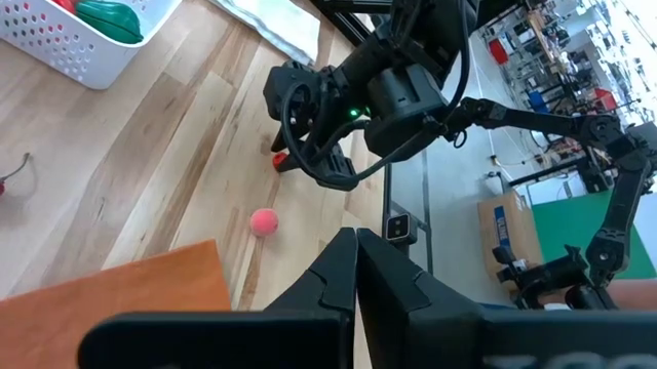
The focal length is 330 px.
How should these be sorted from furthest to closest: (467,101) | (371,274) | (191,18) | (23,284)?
(467,101), (191,18), (23,284), (371,274)

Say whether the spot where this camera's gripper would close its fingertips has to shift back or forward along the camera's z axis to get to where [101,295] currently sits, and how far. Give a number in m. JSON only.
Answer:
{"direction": "forward", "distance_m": 0.153}

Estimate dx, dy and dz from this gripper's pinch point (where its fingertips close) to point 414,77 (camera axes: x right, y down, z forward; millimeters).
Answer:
(66, -120, 194)

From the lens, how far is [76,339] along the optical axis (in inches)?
9.55

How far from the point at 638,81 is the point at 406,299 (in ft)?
18.525

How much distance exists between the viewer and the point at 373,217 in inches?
22.48

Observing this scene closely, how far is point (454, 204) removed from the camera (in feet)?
9.925

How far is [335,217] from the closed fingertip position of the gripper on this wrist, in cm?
39.3

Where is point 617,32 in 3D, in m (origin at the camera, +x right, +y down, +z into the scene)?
(3.575, -1.938, 4.107)

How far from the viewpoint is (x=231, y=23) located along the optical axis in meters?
0.490

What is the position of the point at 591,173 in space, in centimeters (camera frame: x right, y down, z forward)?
(273.1, -14.4, 344.2)

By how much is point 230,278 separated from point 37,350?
158 millimetres

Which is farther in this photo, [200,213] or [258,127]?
[258,127]

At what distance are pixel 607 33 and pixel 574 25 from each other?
392 millimetres

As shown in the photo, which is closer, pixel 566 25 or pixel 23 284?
pixel 23 284

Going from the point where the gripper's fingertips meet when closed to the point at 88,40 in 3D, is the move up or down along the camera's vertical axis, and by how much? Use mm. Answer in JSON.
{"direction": "up", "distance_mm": 136}

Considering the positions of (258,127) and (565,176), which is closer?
(258,127)

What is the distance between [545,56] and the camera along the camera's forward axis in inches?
182.88

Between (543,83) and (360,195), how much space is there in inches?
208.40

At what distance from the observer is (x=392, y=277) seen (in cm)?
7.1

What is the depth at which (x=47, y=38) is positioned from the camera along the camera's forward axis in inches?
10.52

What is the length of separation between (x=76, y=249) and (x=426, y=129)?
0.313m

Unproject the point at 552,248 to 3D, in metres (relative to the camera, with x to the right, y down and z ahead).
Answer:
(2.084, 0.574, 3.094)

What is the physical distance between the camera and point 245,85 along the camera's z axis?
46.6cm

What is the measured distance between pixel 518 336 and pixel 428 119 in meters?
0.282

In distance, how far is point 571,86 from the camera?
4.486 meters

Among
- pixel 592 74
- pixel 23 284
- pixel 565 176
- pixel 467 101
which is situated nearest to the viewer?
pixel 23 284
